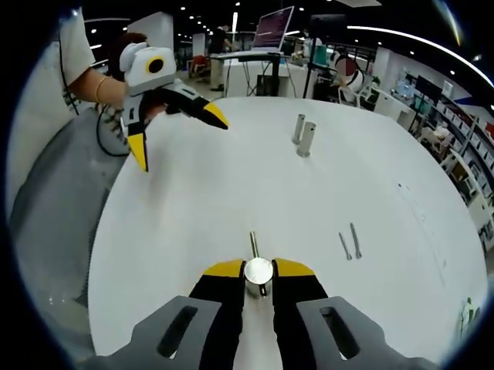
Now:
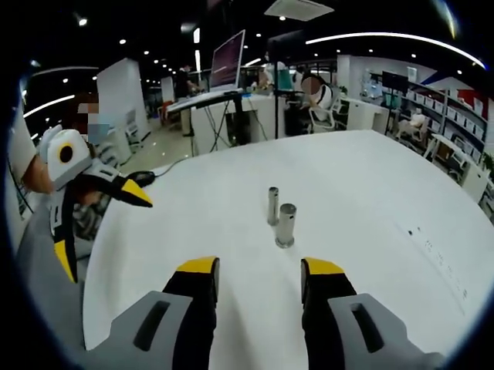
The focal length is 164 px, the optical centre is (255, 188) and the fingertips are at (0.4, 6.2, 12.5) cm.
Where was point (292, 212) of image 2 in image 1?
[313, 126]
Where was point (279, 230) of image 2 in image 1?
[300, 145]
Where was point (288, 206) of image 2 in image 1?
[311, 124]
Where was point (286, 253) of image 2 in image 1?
[304, 162]
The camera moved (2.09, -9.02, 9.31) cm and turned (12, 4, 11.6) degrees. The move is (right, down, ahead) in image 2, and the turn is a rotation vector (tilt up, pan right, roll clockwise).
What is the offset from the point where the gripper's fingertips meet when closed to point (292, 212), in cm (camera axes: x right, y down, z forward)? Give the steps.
Match in image 1: (313, 126)
Lens distortion: too large to triangulate
Depth by eye ≈ 17.7 cm
Right of the camera ≈ 4.1 cm
Down from the camera ≈ 2.7 cm
From the fingertips = (right, down, depth) - fingertips = (4.1, 2.7, 17.7) - (0.4, 6.2, 12.5) = (3.7, -3.5, 5.2) cm
Between the fingers? no
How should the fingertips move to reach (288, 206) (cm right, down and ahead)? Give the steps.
Match in image 1: (311, 124)
Lens distortion: too large to triangulate
Depth by eye ≈ 18.5 cm
Right of the camera = (x - centre x) × depth / focal length = (288 - 255) × 18.5 / 164 = 3.7 cm
Down from the camera = (y - centre y) × depth / focal length = (206 - 188) × 18.5 / 164 = 2.0 cm
From the fingertips = (right, down, depth) - fingertips = (3.7, 2.0, 18.5) - (0.4, 6.2, 12.5) = (3.3, -4.2, 6.0) cm
Between the fingers? no
